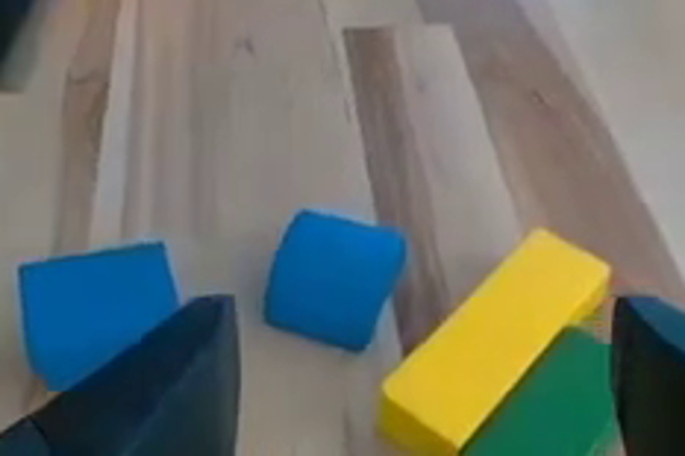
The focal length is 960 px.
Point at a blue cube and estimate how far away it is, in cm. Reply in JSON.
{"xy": [339, 260], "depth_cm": 26.1}
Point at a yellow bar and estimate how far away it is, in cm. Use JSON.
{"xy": [542, 289], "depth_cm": 25.7}
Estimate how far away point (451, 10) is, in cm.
39.2
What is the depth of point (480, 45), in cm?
37.4
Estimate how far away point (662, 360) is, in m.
0.091
